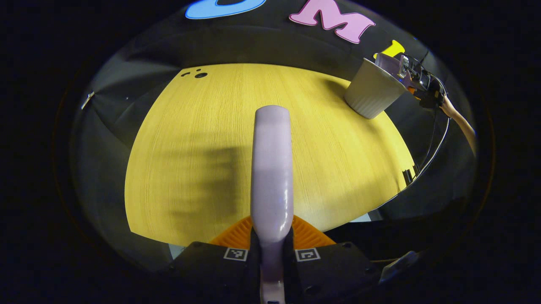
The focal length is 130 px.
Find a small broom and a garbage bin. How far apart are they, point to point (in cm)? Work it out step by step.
Small broom: pixel (271, 164), depth ≈ 11.5 cm
Garbage bin: pixel (372, 90), depth ≈ 29.7 cm
Difference in the image plane ≈ 41.0 cm
Depth difference = 29.7 − 11.5 = 18.2 cm
Distance = √(difference in the image plane² + depth difference²) = √(41.0² + 18.2²) = 44.9 cm
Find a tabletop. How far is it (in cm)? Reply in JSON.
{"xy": [203, 139], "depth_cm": 26.8}
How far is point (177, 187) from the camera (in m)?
0.21
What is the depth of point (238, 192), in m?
0.23
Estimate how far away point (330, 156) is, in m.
0.30
